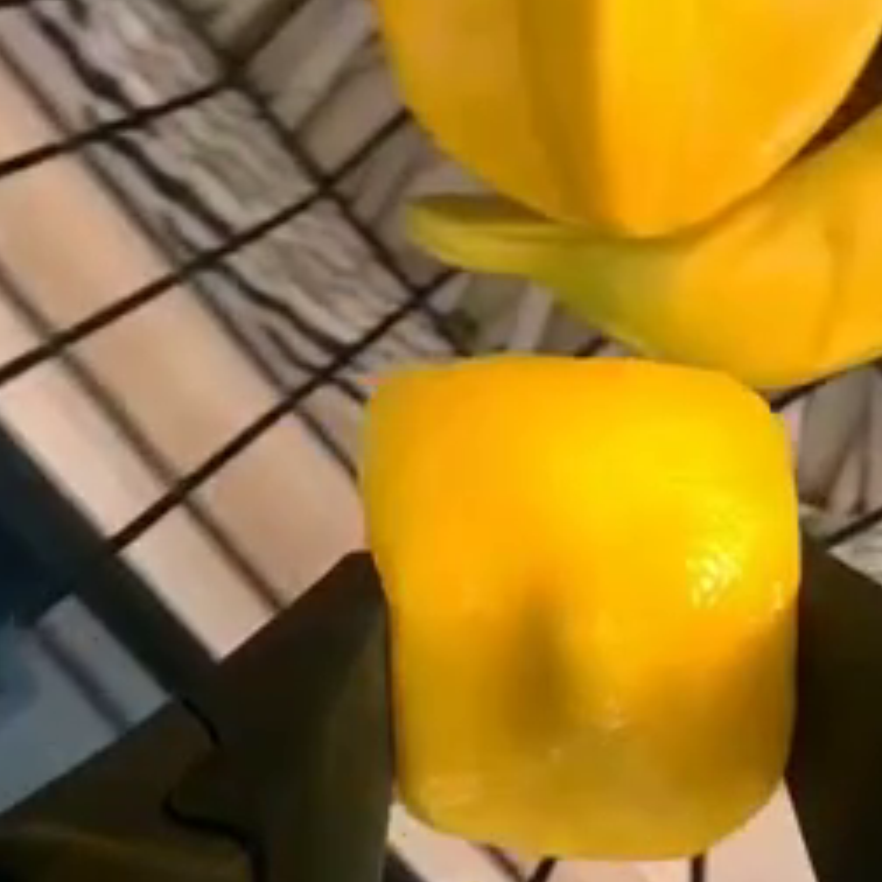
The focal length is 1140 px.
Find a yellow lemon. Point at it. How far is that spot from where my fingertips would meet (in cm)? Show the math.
Where the fingertips would meet: at (597, 591), depth ≈ 10.9 cm
Yellow lemon: at (575, 603), depth ≈ 8.9 cm
Forward = object depth - fingertip depth = 8.9 - 10.9 = -2.0 cm
Right of the fingertips ≈ -0.4 cm
Down from the fingertips ≈ -0.2 cm
Total distance = √(forward² + right² + down²) = √((-2.0)² + (-0.4)² + (-0.2)²) = 2.0 cm
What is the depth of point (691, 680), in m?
0.089
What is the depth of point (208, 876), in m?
0.052
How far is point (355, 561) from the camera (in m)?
0.101
